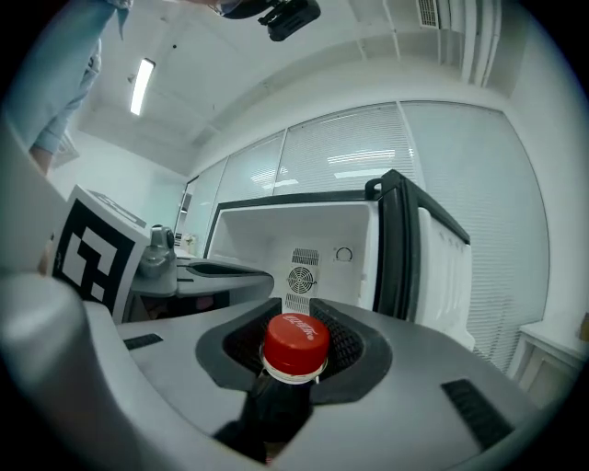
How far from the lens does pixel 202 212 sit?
193.6 cm

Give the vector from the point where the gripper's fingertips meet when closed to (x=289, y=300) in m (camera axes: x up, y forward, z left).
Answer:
(-0.196, 0.341, 0.022)

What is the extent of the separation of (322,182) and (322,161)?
0.209 m

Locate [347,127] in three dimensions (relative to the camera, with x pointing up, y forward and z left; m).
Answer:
(0.897, 1.033, -0.440)

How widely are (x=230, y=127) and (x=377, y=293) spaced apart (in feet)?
10.975

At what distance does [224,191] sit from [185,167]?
254.5cm

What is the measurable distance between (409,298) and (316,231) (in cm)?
26.2

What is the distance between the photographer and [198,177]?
2.510m

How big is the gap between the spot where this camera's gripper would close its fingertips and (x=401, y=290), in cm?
13.3

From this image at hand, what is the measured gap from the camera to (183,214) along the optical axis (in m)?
2.834

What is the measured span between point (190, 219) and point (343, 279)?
2.704 m

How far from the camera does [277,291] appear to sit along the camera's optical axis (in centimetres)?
47.3

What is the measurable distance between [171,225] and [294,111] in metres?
3.687

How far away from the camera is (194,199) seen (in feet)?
7.376

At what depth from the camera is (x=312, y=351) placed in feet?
0.201

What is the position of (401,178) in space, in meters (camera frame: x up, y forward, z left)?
(0.069, 0.158, -0.142)

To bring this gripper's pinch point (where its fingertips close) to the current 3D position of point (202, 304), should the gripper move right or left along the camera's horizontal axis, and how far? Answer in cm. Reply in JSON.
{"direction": "left", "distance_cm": 6.8}

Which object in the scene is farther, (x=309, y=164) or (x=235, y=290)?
(x=309, y=164)

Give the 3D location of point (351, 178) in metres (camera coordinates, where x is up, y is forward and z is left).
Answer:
(0.360, 0.923, -0.380)

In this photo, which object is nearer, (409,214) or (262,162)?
(409,214)

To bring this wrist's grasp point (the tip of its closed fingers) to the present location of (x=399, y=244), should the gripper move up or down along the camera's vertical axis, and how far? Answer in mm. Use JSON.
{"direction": "up", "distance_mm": 34}

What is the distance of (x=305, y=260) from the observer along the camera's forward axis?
1.519 ft

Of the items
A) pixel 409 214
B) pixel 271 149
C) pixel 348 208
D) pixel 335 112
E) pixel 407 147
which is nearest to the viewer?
pixel 409 214

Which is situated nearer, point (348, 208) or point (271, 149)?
point (348, 208)

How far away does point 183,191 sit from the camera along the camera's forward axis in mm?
2974

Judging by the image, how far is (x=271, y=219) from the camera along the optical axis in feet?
1.112

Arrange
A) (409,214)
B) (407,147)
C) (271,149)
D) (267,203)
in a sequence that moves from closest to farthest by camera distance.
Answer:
1. (409,214)
2. (267,203)
3. (407,147)
4. (271,149)
